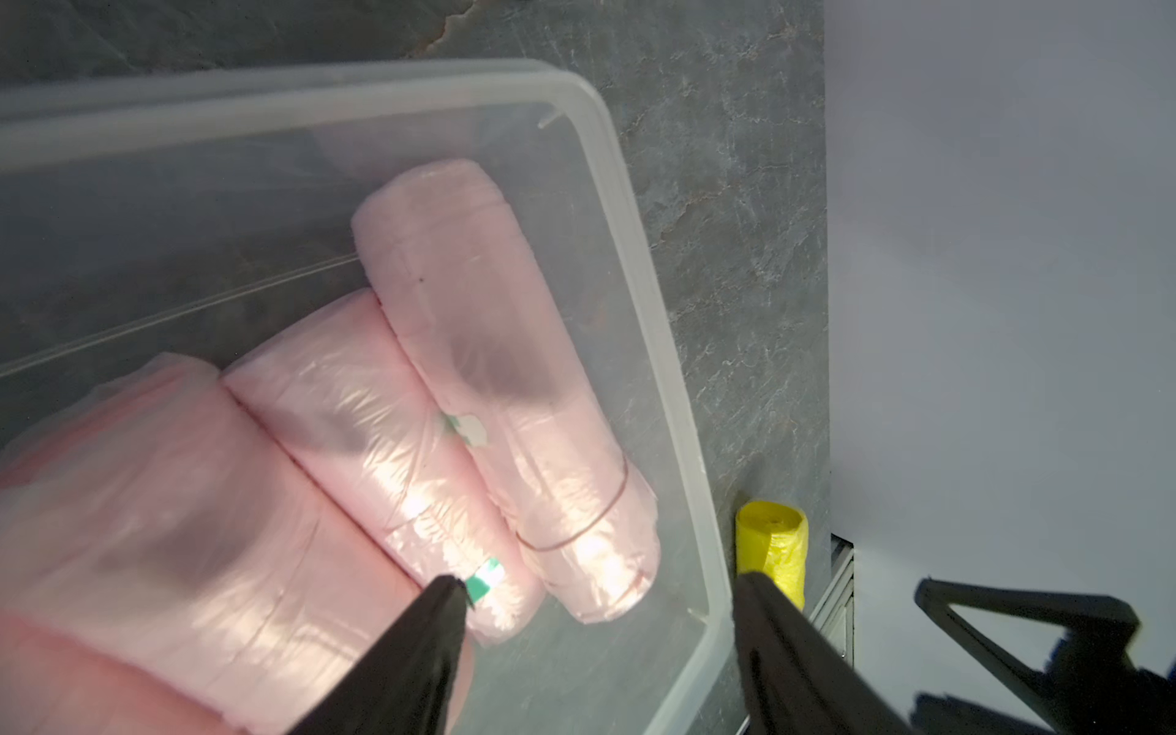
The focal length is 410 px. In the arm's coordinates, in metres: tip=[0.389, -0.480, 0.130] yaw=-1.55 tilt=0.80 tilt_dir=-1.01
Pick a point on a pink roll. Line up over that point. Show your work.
Pink roll: at (447, 256)
Spot straight below the gripper: (472, 507)
Offset right in the image ≈ -0.011 m
Offset up in the image ≈ 0.076 m
Image right, in the arm's axes = (cos(yaw), sin(yaw)) = (cos(-1.55), sin(-1.55)) = (0.021, -1.000)
Image up, in the arm's axes = (-sin(yaw), cos(yaw)) = (1.000, 0.021)
Move = offset right * image right + offset up * image up = -0.011 * (0.021, -1.000) + 0.076 * (1.000, 0.021) = (0.076, 0.013) m
Target = tip + move = (0.389, -0.480) + (0.076, 0.013) = (0.465, -0.467) m
Length of the move = sqrt(0.076^2 + 0.013^2) = 0.077 m
Lined up before the move (within 0.02 m)? 0.077 >= 0.02, so no
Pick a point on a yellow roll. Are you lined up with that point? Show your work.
Yellow roll: at (769, 524)
Spot straight below the gripper: (472, 507)
Offset right in the image ≈ 0.250 m
Offset up in the image ≈ -0.089 m
Image right, in the arm's axes = (cos(yaw), sin(yaw)) = (cos(-1.55), sin(-1.55)) = (0.021, -1.000)
Image up, in the arm's axes = (-sin(yaw), cos(yaw)) = (1.000, 0.021)
Move = offset right * image right + offset up * image up = 0.250 * (0.021, -1.000) + (-0.089) * (1.000, 0.021) = (-0.084, -0.252) m
Target = tip + move = (0.389, -0.480) + (-0.084, -0.252) = (0.305, -0.732) m
Length of the move = sqrt((-0.084)^2 + (-0.252)^2) = 0.266 m
Lined up (within 0.02 m)? 0.266 >= 0.02, so no
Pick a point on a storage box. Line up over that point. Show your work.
Storage box: at (181, 190)
Spot straight below the gripper: (472, 507)
Offset right in the image ≈ -0.067 m
Offset up in the image ≈ 0.094 m
Image right, in the arm's axes = (cos(yaw), sin(yaw)) = (cos(-1.55), sin(-1.55)) = (0.021, -1.000)
Image up, in the arm's axes = (-sin(yaw), cos(yaw)) = (1.000, 0.021)
Move = offset right * image right + offset up * image up = -0.067 * (0.021, -1.000) + 0.094 * (1.000, 0.021) = (0.093, 0.069) m
Target = tip + move = (0.389, -0.480) + (0.093, 0.069) = (0.482, -0.411) m
Length of the move = sqrt(0.093^2 + 0.069^2) = 0.116 m
Lined up before the move (within 0.02 m)? 0.116 >= 0.02, so no
